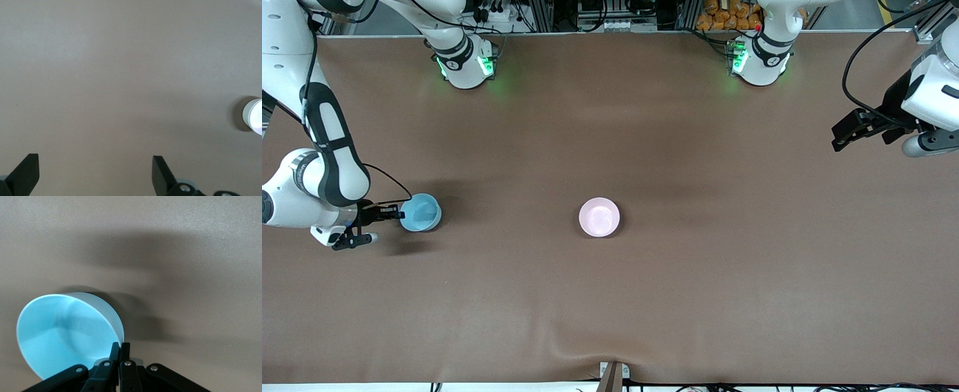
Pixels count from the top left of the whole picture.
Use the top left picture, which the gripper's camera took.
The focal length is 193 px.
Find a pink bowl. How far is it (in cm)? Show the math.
Pixel: (256, 116)
Opposite edges: (253, 99), (253, 131)
Apparent size = 131 − 99 = 32 px
Actual size ≈ 9.8 cm
Distance = focal length × actual size ÷ apparent size = 193 × 9.8 ÷ 32 = 59.1 cm
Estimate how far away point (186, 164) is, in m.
0.64
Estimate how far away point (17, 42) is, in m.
0.61
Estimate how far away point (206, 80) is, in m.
0.61
